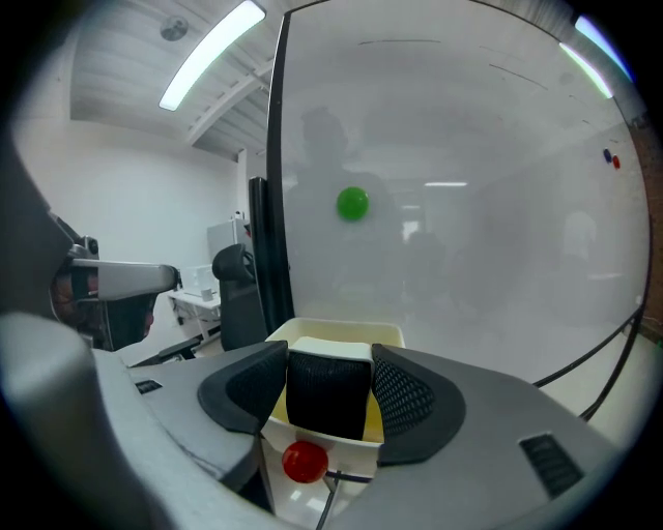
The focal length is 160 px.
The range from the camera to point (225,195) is 2.190 metres.
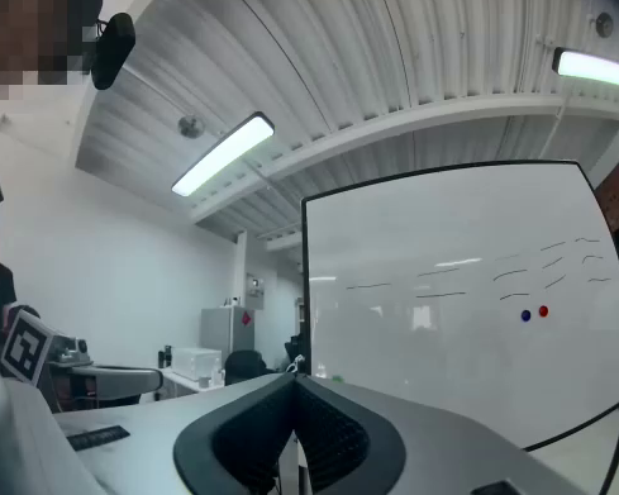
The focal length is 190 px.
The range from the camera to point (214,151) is 1.408 metres.
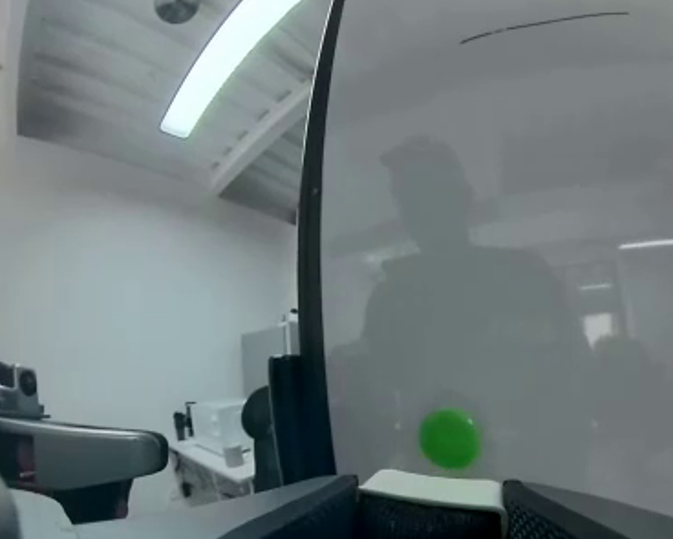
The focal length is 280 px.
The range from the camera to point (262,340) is 2.297 metres.
